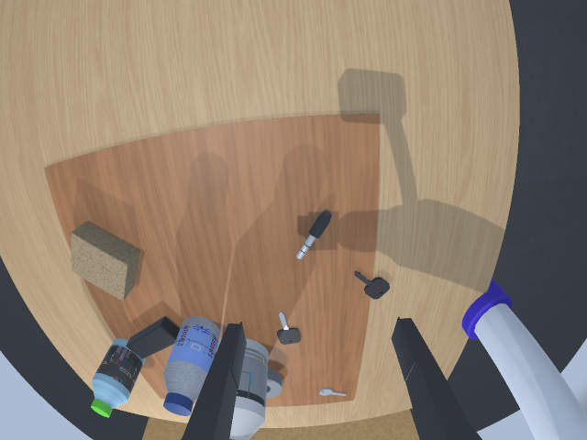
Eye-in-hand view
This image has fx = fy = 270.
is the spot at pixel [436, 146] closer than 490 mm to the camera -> Yep.
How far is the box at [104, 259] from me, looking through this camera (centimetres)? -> ~23.1 cm.
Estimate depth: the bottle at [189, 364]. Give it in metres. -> ~0.235 m.
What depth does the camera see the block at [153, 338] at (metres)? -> ~0.294 m.
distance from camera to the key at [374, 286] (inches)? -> ~11.2 in.
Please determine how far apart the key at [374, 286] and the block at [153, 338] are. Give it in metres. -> ~0.290 m.
